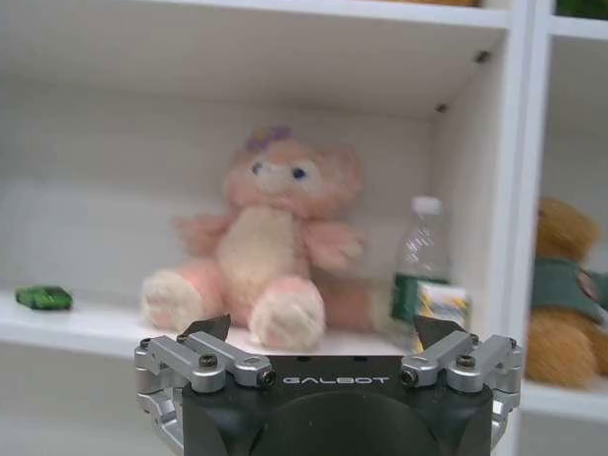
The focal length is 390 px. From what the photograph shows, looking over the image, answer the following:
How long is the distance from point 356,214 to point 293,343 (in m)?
0.279

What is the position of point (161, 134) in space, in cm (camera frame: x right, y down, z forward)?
(-22.9, -15.1, 61.7)

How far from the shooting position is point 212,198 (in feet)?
1.983

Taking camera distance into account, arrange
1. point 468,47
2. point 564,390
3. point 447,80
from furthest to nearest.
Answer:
point 447,80, point 468,47, point 564,390

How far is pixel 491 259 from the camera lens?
348 mm

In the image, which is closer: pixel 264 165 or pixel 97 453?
pixel 264 165

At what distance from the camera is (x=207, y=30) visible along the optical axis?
1.345 ft

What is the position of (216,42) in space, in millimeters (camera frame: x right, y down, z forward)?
(-98, -207, 430)

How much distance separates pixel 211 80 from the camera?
1.730 feet

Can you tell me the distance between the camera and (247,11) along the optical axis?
36.9 cm

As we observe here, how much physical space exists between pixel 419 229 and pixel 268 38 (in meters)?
0.273

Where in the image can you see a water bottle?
(419,274)

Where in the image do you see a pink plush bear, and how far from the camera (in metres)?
[264,246], 0.462 metres

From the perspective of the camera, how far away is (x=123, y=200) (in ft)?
2.016

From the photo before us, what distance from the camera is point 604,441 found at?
0.538 m

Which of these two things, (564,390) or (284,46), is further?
(284,46)

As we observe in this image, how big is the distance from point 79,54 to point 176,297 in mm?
357

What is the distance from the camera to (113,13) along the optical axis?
39.9cm

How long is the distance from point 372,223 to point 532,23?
12.42 inches
